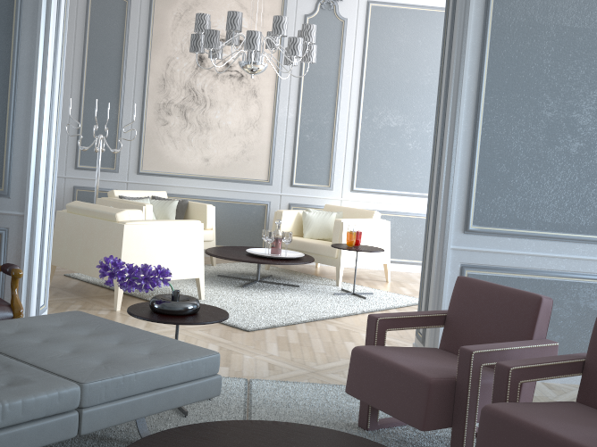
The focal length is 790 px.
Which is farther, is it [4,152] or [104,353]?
[4,152]

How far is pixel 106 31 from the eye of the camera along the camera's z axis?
24.3 feet

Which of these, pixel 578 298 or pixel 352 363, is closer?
pixel 352 363

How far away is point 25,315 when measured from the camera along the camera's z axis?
399 cm

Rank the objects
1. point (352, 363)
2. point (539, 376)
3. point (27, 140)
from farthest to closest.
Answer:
point (27, 140) → point (352, 363) → point (539, 376)

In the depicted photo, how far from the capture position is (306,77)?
754cm

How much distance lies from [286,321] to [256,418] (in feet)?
6.09

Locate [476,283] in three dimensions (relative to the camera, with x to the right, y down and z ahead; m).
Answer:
(0.72, 0.24, 3.22)

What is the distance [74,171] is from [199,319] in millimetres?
4792

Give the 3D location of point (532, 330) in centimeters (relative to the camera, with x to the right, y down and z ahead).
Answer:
(86, 39, 295)

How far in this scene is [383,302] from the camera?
19.6 ft

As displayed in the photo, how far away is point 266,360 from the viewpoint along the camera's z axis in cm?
412

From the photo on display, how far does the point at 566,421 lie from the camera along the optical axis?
2371 mm

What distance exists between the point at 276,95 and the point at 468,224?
12.7 ft

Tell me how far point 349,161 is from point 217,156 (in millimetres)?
1274

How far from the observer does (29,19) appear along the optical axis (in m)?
3.83

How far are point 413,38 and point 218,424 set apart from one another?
229 inches

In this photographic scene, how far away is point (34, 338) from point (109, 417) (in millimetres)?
541

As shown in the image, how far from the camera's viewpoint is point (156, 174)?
7533 millimetres

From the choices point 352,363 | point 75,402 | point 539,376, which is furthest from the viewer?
point 352,363

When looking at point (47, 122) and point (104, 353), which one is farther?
point (47, 122)

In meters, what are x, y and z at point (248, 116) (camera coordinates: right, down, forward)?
(-0.47, -1.03, 7.54)

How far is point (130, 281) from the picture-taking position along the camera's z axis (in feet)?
10.3
